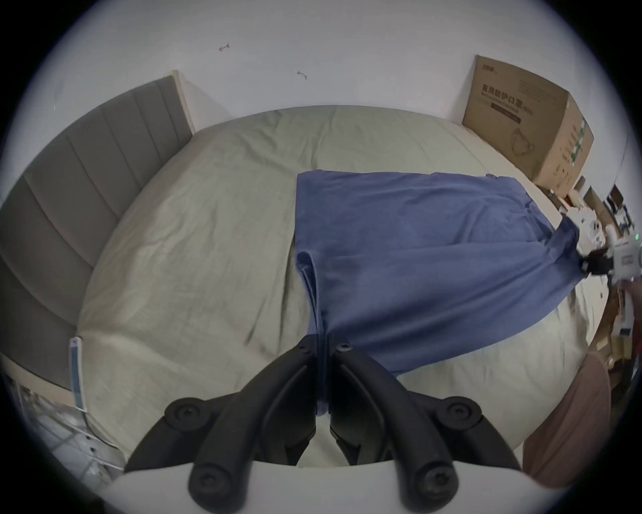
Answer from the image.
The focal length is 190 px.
From this vantage point, how far off is the spot at <285, 148> in meters? No need to be exact.
0.41 m
Are the camera and the spot at <398, 313> separated by more than 0.3 m?
no
At what distance from the camera does the spot at <354, 317> appear in meters? No need to be exact.
0.17 m
Depth of the spot at <170, 302> from the viewer in meters? No need to be exact.
0.20 m
For this image, determine the depth of the spot at <369, 344>. (Unit: meters) No need to be exact.
0.16 m
